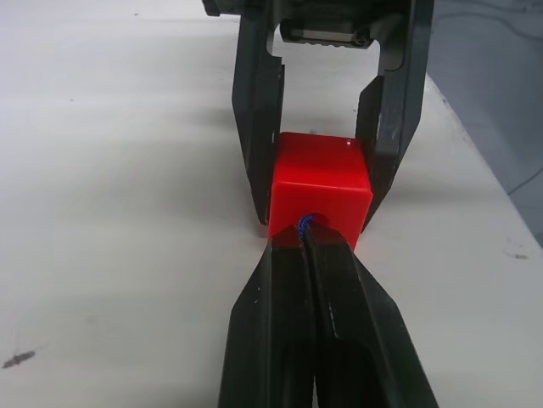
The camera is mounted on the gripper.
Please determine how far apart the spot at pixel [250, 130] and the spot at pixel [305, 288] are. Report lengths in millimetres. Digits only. 57
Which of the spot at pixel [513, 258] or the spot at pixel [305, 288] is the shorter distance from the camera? spot at pixel [305, 288]
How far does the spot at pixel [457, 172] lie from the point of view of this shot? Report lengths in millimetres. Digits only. 151
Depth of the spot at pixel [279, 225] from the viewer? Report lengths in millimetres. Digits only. 108
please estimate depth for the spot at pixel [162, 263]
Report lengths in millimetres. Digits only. 114
